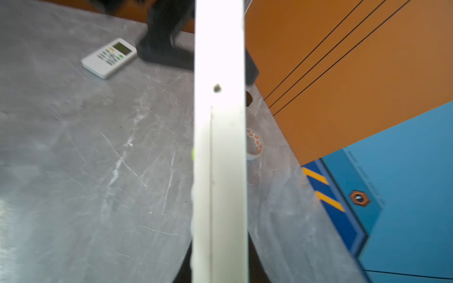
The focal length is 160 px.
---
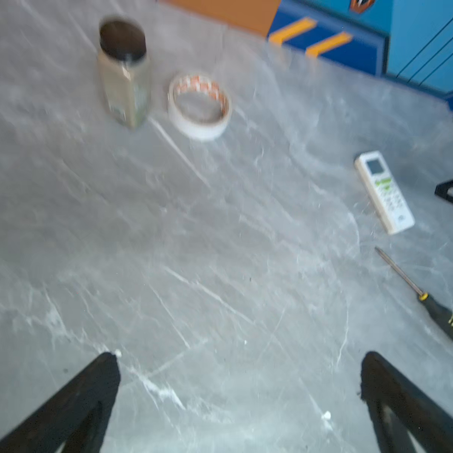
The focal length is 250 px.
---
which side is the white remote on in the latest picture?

right

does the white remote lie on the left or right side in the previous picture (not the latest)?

left

